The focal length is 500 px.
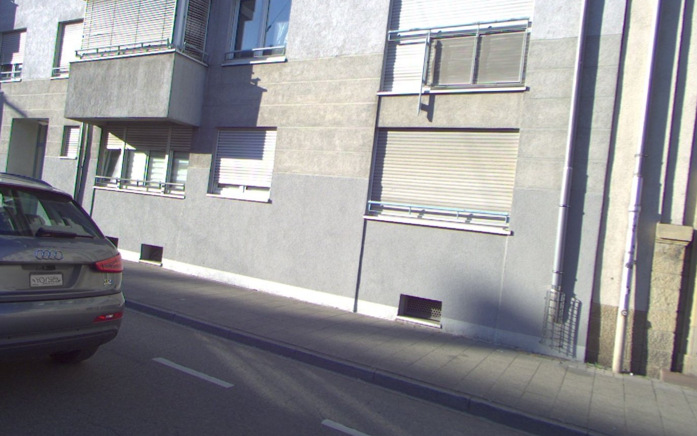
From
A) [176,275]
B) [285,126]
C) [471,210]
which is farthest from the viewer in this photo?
[176,275]

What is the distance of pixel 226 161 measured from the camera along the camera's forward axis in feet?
33.1

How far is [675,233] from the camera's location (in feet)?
21.0

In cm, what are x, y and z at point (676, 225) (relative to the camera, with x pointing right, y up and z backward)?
(410, -10, -656)

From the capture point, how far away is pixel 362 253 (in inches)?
331

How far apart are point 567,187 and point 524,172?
631 mm

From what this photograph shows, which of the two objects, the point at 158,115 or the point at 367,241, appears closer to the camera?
the point at 367,241

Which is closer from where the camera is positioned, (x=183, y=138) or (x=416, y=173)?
(x=416, y=173)

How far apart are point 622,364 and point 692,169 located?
2518mm

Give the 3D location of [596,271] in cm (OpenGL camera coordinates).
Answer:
(325, -68, -680)

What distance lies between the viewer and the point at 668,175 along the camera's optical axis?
660cm

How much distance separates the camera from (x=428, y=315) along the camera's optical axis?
8102 millimetres

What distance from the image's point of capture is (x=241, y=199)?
9904mm

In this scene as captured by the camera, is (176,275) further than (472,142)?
Yes

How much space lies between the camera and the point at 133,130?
11.6 metres

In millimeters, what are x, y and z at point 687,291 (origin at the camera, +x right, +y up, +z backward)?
(4166, -878, -6451)

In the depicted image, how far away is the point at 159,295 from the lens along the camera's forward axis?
7.93m

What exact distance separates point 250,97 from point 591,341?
7079 mm

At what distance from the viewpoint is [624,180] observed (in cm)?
679

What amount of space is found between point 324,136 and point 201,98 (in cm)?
317

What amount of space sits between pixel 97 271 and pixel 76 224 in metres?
1.06

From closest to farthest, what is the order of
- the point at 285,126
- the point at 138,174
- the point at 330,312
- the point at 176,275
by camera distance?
the point at 330,312 → the point at 285,126 → the point at 176,275 → the point at 138,174

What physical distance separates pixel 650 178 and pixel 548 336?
7.69ft
